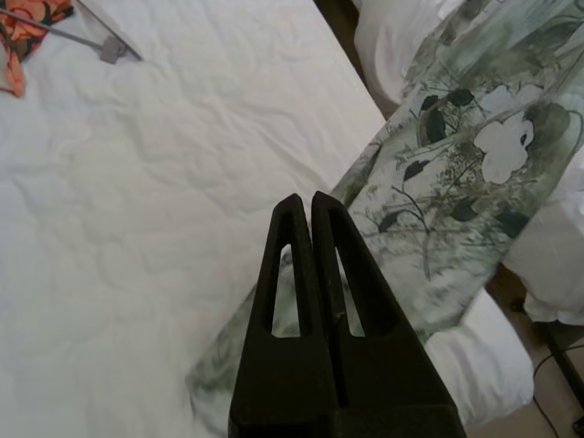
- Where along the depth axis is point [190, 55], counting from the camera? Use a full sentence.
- The camera sees point [190, 55] at a depth of 86.7 cm.
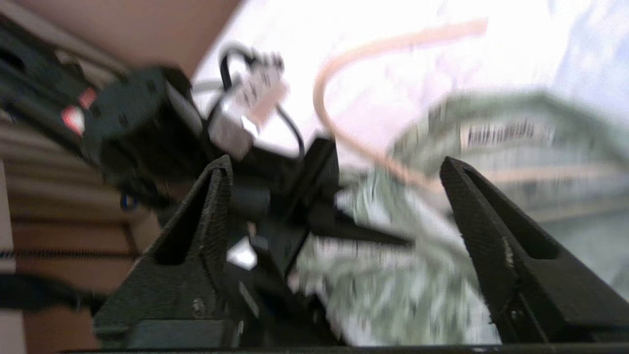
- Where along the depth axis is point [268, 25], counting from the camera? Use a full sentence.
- The camera sees point [268, 25] at a depth of 73.0 cm.
